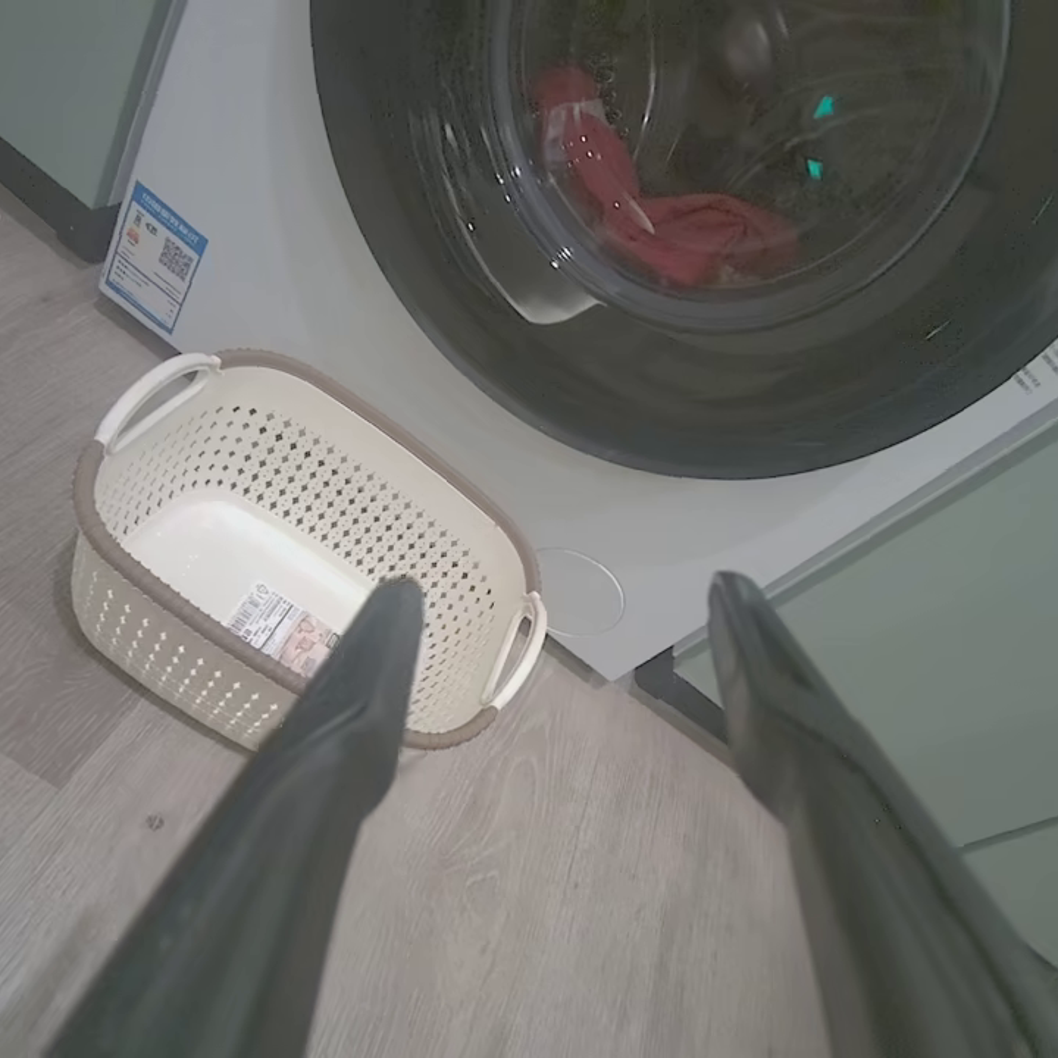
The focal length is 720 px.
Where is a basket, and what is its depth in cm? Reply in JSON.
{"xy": [265, 501], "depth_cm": 64.1}
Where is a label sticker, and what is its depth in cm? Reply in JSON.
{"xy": [159, 244], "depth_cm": 59.6}
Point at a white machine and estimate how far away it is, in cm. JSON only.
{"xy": [276, 252], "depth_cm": 57.1}
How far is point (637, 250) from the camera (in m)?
0.58
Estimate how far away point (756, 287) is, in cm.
55.5
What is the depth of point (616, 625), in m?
0.74
